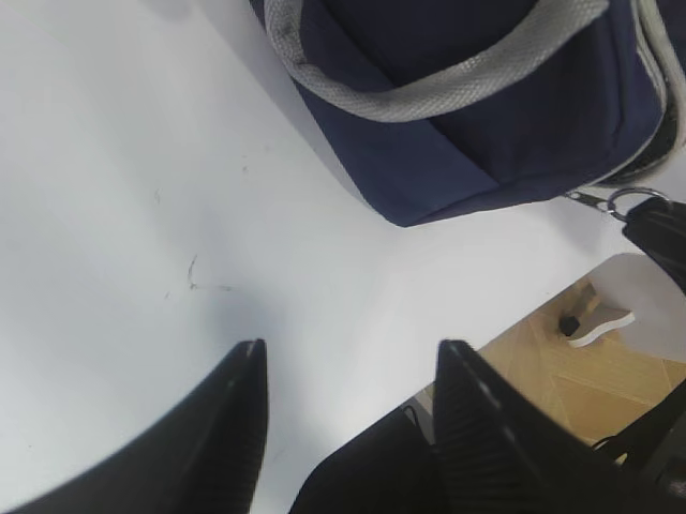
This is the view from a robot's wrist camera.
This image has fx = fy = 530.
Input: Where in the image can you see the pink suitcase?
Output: I can't spot any pink suitcase.
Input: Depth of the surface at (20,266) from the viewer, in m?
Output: The surface at (20,266) lies at roughly 0.285 m from the camera.
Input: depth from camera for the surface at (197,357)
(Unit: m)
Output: The surface at (197,357) sits 0.320 m from the camera.
